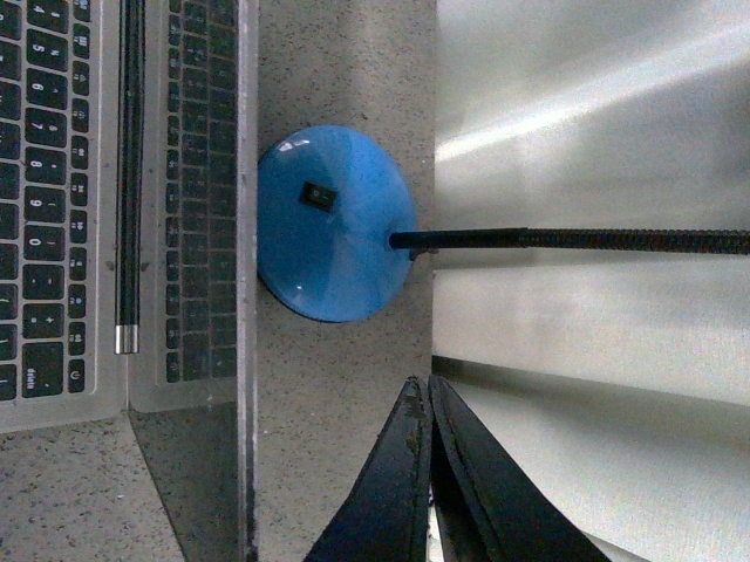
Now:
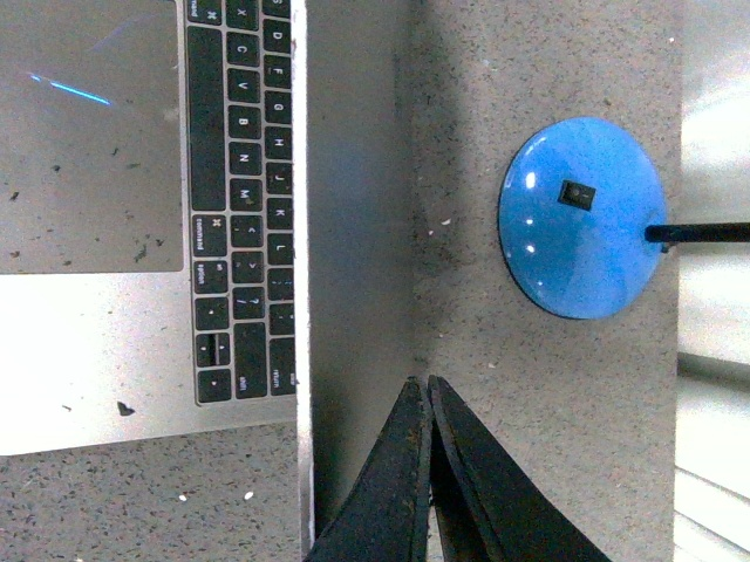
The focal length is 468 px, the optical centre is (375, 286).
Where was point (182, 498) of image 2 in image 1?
out of view
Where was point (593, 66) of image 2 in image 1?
[350, 80]
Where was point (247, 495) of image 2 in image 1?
out of view
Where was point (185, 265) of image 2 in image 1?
out of view
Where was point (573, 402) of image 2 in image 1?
[327, 405]
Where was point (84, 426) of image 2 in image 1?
out of view
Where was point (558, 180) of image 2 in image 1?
[299, 181]
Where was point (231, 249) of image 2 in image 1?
out of view
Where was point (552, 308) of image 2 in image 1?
[303, 310]
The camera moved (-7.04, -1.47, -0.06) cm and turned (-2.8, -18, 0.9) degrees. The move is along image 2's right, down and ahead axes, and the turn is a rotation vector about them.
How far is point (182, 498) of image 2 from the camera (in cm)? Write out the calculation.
Same point in image 1: out of view, so can't triangulate
Depth ~ 24.8 cm
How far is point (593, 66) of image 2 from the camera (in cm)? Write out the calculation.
Same point in image 1: (350, 80)
Lens distortion: small
With the camera's turn undone = (350, 80) rotated by (2.8, 18, -0.9) degrees = (497, 44)
Parallax in x = 497 - 593 = -96 px
Pixels from centre = 497 - 375 = 122 px
Depth = (focal length * move right - pixels from centre * move ahead) / parallax = (468 * (-7.04) - 122 * (-0.06)) / (-96) = (-3294.72 - (-7.32)) / (-96) = -3287.4 / (-96) = 34.2 cm
